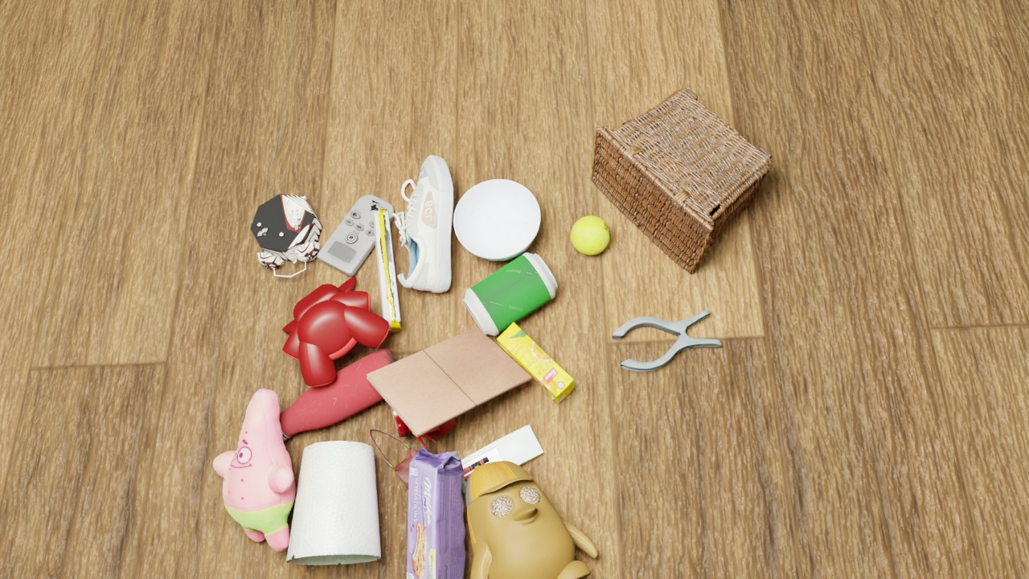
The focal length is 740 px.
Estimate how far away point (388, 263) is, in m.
1.217
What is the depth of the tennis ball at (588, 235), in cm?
122.8
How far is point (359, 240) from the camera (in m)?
1.282
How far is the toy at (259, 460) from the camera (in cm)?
110.6
